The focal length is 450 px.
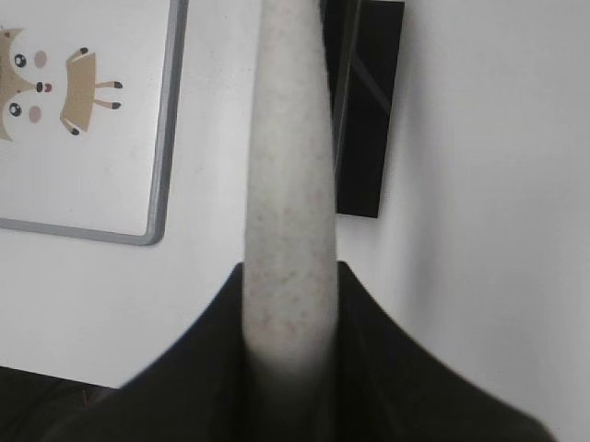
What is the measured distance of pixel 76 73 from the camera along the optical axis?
0.357m

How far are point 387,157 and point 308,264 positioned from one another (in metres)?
0.268

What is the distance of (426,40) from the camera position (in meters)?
0.332

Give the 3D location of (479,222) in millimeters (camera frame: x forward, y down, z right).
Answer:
(331, 13, 133)

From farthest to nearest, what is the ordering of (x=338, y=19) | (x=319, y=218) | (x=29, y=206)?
(x=29, y=206) → (x=338, y=19) → (x=319, y=218)

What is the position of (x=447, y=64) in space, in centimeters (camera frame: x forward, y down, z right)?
(33.1, -10.1, 11.0)

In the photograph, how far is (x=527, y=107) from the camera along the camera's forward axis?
1.067ft

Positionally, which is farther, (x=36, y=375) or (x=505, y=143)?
(x=36, y=375)

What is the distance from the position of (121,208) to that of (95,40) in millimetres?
133

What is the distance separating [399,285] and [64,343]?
0.273m

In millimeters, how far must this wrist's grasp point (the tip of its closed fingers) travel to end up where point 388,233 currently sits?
229

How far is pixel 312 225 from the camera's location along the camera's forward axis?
0.083 metres

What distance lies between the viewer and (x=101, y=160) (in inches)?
14.07

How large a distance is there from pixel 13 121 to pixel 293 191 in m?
0.367

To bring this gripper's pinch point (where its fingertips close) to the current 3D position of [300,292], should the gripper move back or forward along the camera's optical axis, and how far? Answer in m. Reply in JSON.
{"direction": "back", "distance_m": 0.040}

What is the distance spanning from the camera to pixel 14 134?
14.38 inches

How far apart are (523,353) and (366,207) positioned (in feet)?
0.503

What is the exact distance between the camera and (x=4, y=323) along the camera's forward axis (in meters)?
0.376

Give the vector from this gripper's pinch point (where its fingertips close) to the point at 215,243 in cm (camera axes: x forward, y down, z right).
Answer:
(23.3, 0.6, -6.3)

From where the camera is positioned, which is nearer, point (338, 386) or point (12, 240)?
point (338, 386)

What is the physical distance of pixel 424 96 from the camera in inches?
13.13

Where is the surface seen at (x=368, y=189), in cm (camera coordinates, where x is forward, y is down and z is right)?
(33.6, -1.1, 5.3)

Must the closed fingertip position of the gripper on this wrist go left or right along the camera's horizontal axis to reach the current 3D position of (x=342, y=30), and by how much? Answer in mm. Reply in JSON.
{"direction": "right", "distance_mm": 23}

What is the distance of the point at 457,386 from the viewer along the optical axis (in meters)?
0.067

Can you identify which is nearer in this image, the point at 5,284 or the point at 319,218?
the point at 319,218

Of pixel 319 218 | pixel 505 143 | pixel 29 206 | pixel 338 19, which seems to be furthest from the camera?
pixel 29 206

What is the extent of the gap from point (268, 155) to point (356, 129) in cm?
26.0
